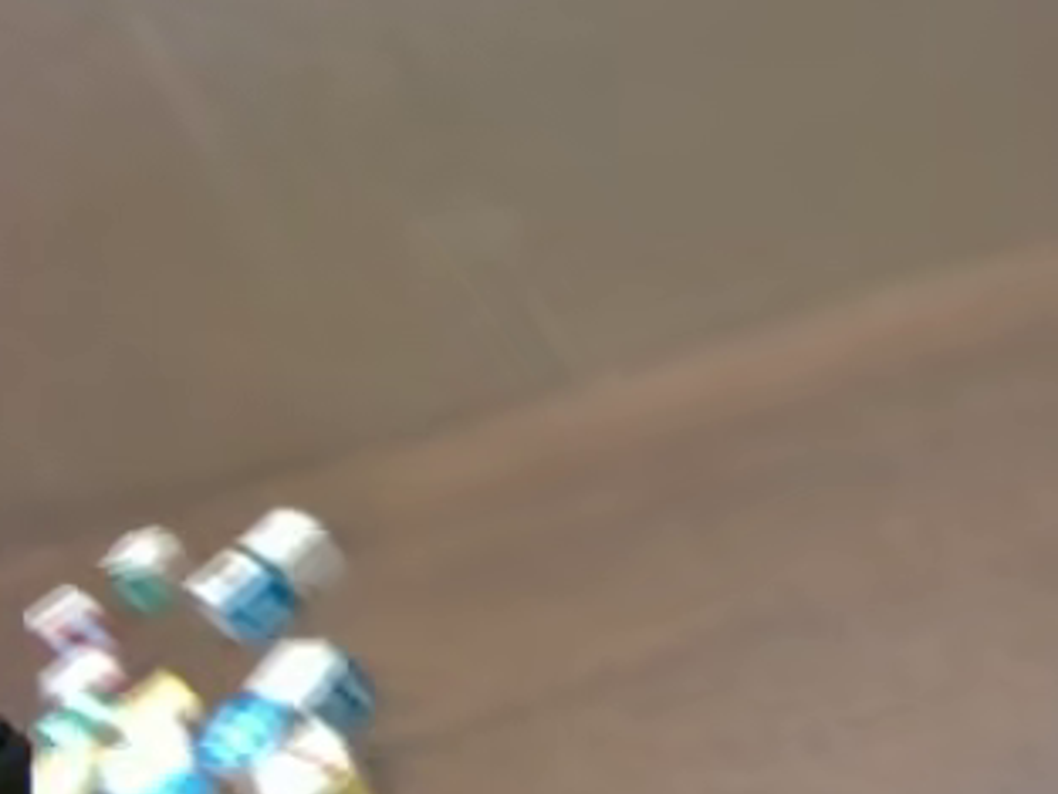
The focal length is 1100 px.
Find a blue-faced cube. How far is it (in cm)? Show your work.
Position in the image: (316, 680)
Edges: (266, 659), (372, 703)
Span in the image = √((372 - 266)² + (703 - 659)²) = 115 px
Actual span ≈ 4.9 cm
Depth = focal length · actual span / span in the image = 1100 · 4.9 / 115 = 46.9 cm
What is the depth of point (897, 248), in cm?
61.2
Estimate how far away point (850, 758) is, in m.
0.35
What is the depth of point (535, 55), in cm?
58.0
